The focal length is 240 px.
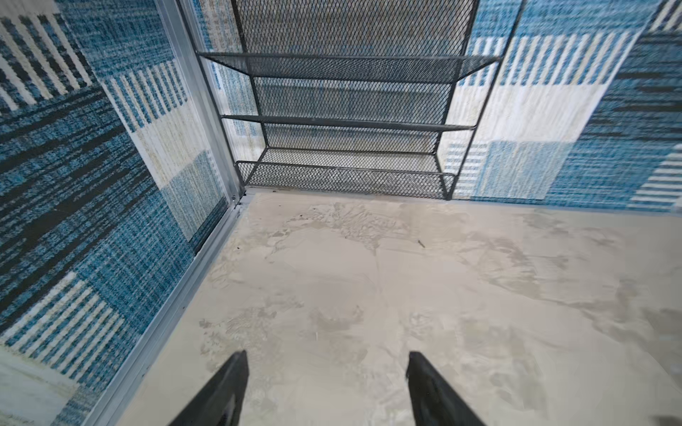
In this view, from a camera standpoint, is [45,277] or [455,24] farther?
[455,24]

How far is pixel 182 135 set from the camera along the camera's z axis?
16.03 inches

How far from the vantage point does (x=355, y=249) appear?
15.28 inches

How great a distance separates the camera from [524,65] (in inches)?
13.90

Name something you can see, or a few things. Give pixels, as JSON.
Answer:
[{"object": "black mesh shelf", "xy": [345, 123]}]

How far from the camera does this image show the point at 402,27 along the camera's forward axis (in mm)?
345

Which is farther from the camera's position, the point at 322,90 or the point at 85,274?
the point at 322,90

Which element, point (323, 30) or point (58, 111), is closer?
point (58, 111)

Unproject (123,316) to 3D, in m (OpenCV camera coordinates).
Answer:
(-0.275, 0.140, 0.323)

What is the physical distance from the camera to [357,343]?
11.14 inches

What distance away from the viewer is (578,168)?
0.424 meters

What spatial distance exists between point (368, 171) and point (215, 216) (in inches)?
13.07

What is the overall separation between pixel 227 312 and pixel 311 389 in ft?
0.470

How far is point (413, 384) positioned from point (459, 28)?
42.1 centimetres

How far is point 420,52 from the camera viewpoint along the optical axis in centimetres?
36.0

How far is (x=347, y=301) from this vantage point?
1.055 ft

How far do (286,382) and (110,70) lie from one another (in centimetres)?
39.9

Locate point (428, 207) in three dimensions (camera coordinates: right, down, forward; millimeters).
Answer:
(192, 2, 453)
